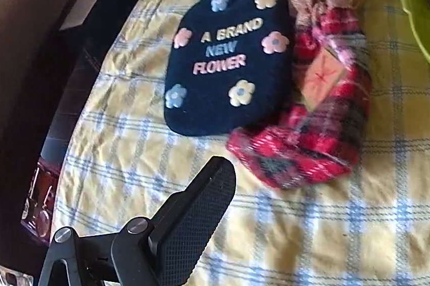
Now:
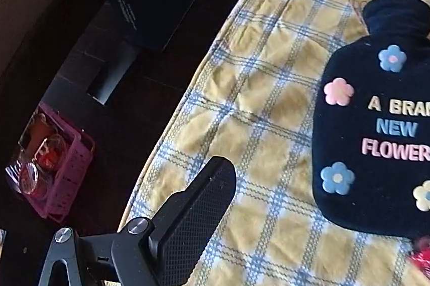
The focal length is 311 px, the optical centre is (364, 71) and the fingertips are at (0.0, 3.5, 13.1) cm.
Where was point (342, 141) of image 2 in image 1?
[180, 70]
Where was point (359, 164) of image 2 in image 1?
[191, 82]
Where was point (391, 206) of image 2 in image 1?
[211, 108]
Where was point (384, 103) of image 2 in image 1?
[212, 34]
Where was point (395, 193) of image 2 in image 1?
[215, 96]
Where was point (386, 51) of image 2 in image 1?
out of view
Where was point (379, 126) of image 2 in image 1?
[207, 52]
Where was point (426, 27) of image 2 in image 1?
out of view
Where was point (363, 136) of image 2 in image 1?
[195, 62]
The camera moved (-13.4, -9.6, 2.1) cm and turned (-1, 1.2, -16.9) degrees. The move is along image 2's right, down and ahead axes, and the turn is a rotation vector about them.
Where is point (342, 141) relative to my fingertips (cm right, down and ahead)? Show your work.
In image 1: (180, 70)
Lens distortion: too large to triangulate
Depth by eye: about 19.9 cm
Right of the camera = (x - centre x) * depth / focal length = (342 - 364) * 19.9 / 311 = -1.4 cm
Down from the camera = (y - centre y) * depth / focal length = (141 - 71) * 19.9 / 311 = 4.5 cm
Offset = (right, down, depth) - fingertips = (-1.4, 4.5, 19.9) - (0.0, 3.5, 13.1) = (-1.4, 1.0, 6.8) cm
Between the fingers? no
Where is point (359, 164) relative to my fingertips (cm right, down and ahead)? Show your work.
In image 1: (191, 82)
Lens distortion: too large to triangulate
Depth by eye: about 19.3 cm
Right of the camera = (x - centre x) * depth / focal length = (359 - 364) * 19.3 / 311 = -0.3 cm
Down from the camera = (y - centre y) * depth / focal length = (164 - 71) * 19.3 / 311 = 5.8 cm
Offset = (right, down, depth) - fingertips = (-0.3, 5.8, 19.3) - (0.0, 3.5, 13.1) = (-0.3, 2.3, 6.2) cm
Between the fingers? no
